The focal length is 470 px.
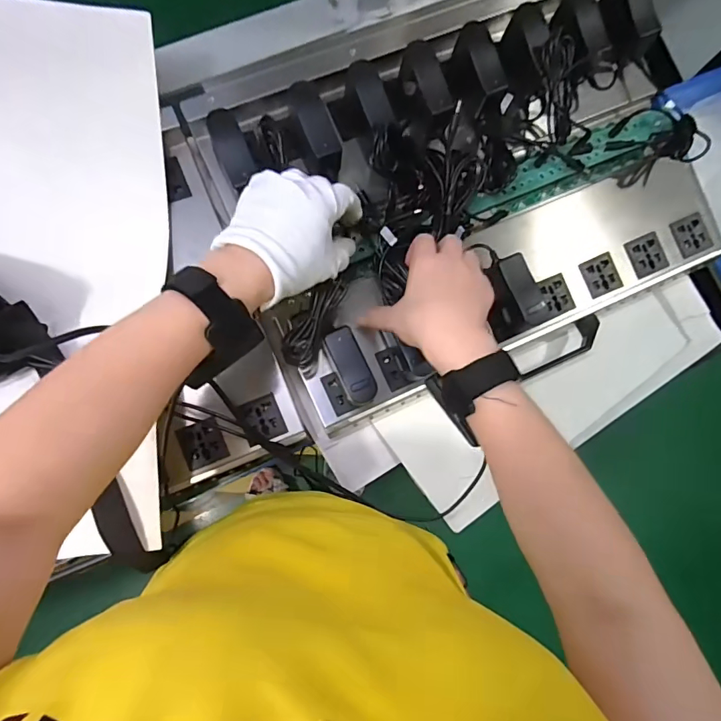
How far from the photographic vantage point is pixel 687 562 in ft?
5.119

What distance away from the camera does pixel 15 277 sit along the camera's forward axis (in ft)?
1.460

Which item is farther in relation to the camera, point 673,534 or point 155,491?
point 673,534

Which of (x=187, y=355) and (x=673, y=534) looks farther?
(x=673, y=534)

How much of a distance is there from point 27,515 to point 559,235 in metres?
1.189

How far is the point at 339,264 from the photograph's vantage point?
0.394m

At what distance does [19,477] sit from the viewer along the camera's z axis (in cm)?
21.9

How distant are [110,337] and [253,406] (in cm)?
20.1

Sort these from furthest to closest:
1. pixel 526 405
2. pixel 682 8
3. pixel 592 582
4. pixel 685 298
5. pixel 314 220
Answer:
pixel 682 8 → pixel 685 298 → pixel 314 220 → pixel 526 405 → pixel 592 582

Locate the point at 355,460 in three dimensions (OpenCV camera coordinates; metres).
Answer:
(-0.005, 0.111, 0.500)

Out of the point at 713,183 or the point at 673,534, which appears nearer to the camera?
the point at 713,183

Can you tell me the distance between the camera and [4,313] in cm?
37.3

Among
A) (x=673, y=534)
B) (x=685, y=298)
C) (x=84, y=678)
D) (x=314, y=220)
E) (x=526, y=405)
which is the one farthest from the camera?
(x=673, y=534)

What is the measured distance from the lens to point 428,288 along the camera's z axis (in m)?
0.368

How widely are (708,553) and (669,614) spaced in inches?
69.19

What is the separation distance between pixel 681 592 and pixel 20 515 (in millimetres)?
1936

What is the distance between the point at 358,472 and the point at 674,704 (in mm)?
327

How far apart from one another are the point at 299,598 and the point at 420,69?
477 mm

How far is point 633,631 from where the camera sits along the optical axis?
0.804 feet

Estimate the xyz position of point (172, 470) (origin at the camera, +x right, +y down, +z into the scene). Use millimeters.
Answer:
(-180, 107, 445)

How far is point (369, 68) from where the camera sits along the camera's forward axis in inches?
18.62

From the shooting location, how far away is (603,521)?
0.277m

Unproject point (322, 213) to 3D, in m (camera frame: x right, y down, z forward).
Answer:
(-0.029, -0.111, 0.369)
